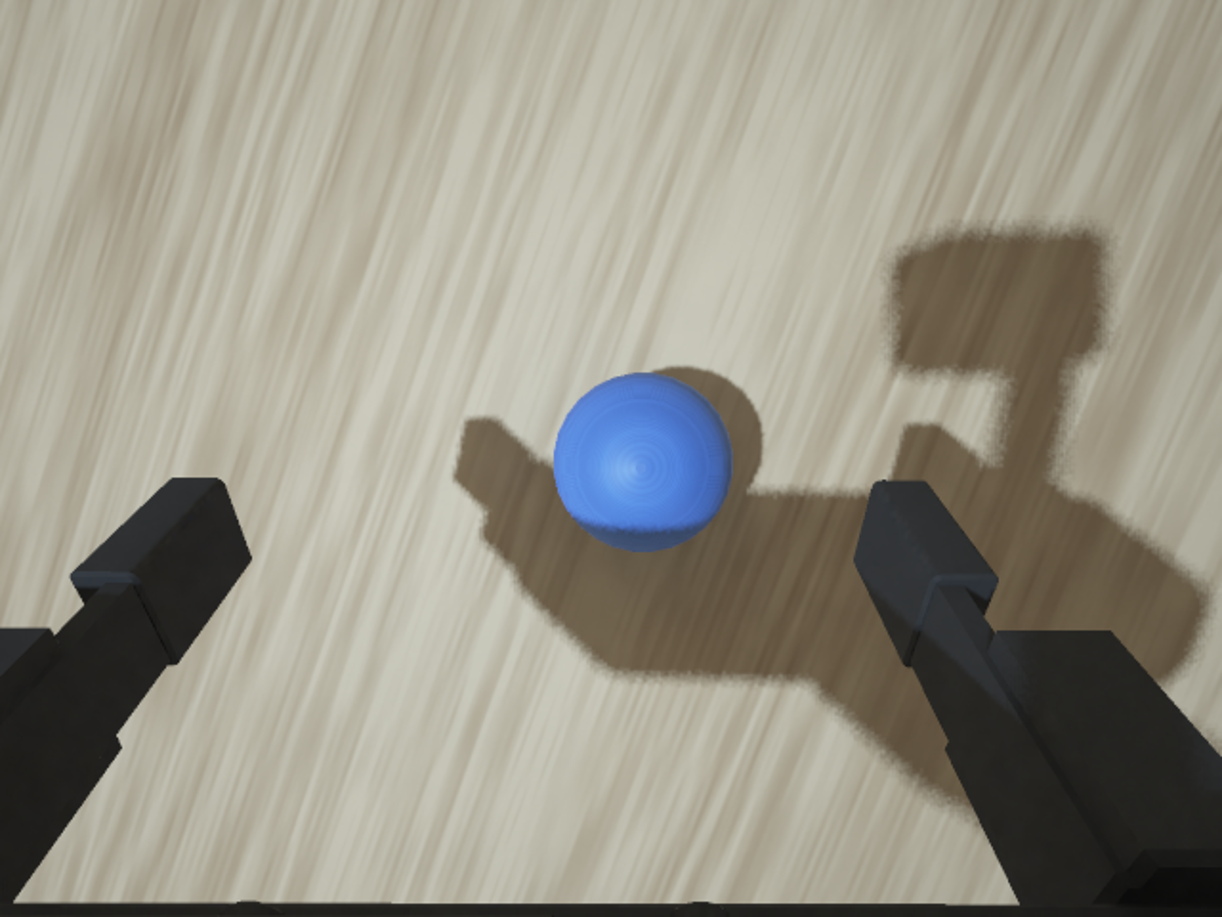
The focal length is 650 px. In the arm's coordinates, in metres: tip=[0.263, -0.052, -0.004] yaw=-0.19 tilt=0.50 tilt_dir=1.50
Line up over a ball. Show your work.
Ball: at (642, 463)
Spot straight below the gripper: (573, 500)
Gap right in the picture: about 0.015 m
Gap up in the picture: about 0.009 m
Picture right, in the arm's axes = (cos(yaw), sin(yaw)) = (cos(-0.19), sin(-0.19)) = (0.982, -0.189)
Picture up, in the arm's axes = (-sin(yaw), cos(yaw)) = (0.189, 0.982)
Move = gap right * picture right + gap up * picture up = 0.015 * (0.982, -0.189) + 0.009 * (0.189, 0.982) = (0.016, 0.006) m
Goal = tip + move = (0.263, -0.052) + (0.016, 0.006) = (0.279, -0.046) m
Length of the move = sqrt(0.016^2 + 0.006^2) = 0.017 m
Lined up to begin with (within 0.02 m)? 0.017 < 0.02, so yes
